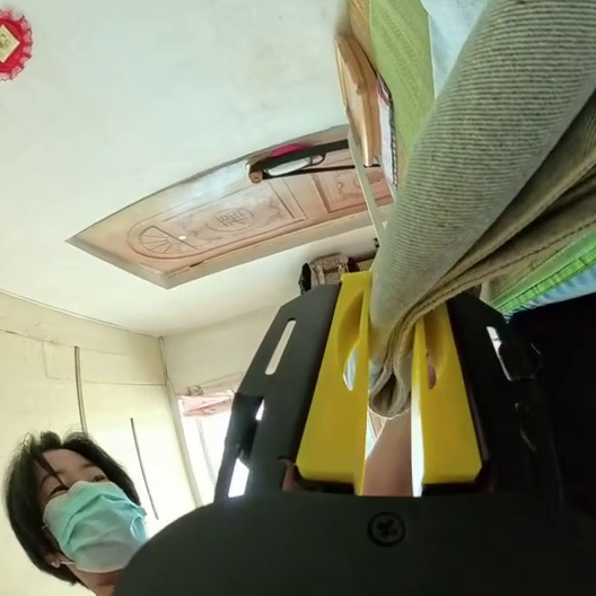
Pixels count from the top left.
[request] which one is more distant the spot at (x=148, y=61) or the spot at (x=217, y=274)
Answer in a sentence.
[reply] Measured from the camera, the farther of the spot at (x=148, y=61) and the spot at (x=217, y=274) is the spot at (x=217, y=274).
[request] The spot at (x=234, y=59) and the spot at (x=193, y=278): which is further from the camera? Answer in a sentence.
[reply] Between the spot at (x=234, y=59) and the spot at (x=193, y=278), the greater distance from the camera belongs to the spot at (x=193, y=278).
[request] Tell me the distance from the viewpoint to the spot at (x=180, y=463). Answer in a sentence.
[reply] Along the camera's viewing axis, the spot at (x=180, y=463) is 3.76 m out.
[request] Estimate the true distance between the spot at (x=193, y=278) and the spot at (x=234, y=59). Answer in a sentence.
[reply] The direct distance between the spot at (x=193, y=278) and the spot at (x=234, y=59) works out to 2.00 m.
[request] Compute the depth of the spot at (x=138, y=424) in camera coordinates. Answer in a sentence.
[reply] In camera coordinates, the spot at (x=138, y=424) has a depth of 3.30 m.
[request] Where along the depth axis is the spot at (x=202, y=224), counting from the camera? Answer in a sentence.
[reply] Along the camera's viewing axis, the spot at (x=202, y=224) is 2.05 m out.
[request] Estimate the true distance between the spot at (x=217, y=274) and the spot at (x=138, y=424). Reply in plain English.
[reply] Straight-line distance, the spot at (x=217, y=274) to the spot at (x=138, y=424): 2.05 m.
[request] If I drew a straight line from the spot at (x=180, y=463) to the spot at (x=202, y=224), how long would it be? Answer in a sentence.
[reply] The segment joining the spot at (x=180, y=463) and the spot at (x=202, y=224) has a length of 3.22 m.
